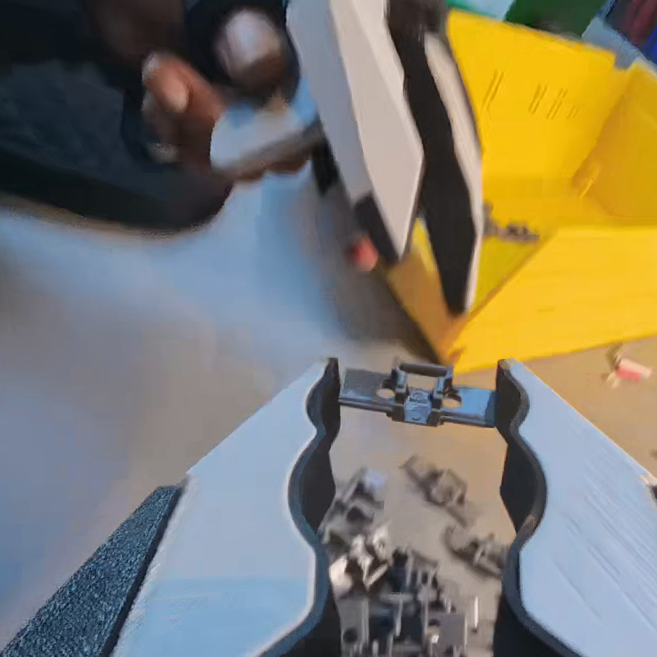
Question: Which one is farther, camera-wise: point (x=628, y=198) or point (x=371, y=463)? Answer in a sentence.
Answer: Point (x=628, y=198) sits farther back.

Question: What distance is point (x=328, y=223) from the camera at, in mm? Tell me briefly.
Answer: Depth: 363 millimeters.

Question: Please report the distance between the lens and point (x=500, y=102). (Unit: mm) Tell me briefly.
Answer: Maybe 428 millimeters.

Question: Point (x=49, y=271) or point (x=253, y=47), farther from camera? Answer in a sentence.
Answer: Point (x=49, y=271) is the farther one.

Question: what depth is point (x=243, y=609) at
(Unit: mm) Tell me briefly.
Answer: 70 millimeters, roughly.

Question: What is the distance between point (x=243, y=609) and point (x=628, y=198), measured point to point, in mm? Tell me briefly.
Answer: Somewhere around 497 millimeters.

